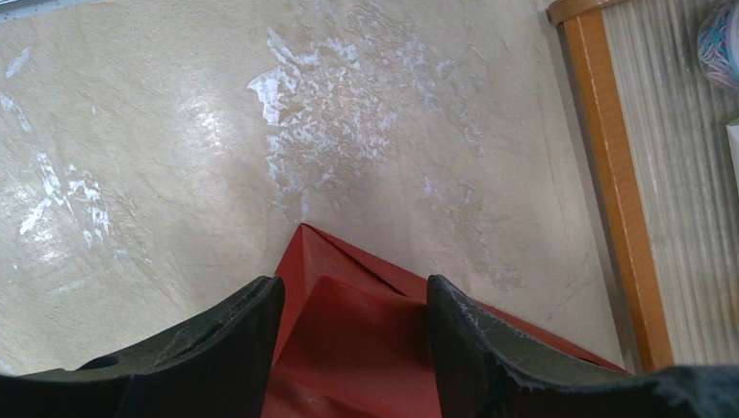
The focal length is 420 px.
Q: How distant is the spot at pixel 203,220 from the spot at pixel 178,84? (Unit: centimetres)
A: 6.3 cm.
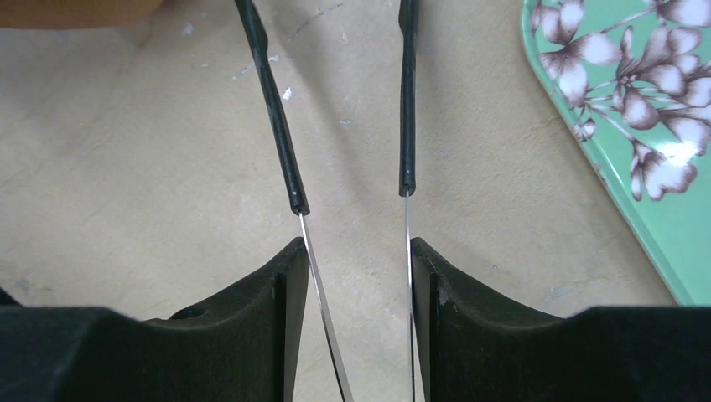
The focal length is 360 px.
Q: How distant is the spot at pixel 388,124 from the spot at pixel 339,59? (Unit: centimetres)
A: 4.5 cm.
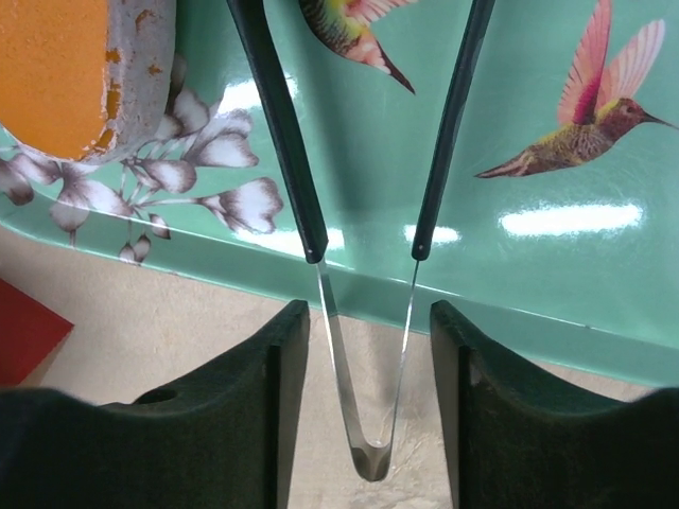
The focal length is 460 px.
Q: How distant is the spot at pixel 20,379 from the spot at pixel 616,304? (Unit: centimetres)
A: 25.1 cm.
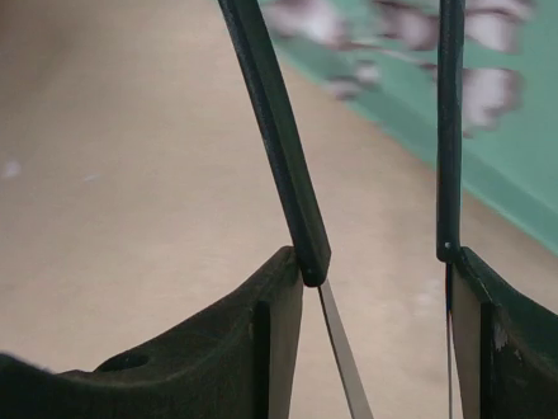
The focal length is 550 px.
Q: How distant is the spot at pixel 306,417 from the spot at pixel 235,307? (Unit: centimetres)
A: 16.5 cm.
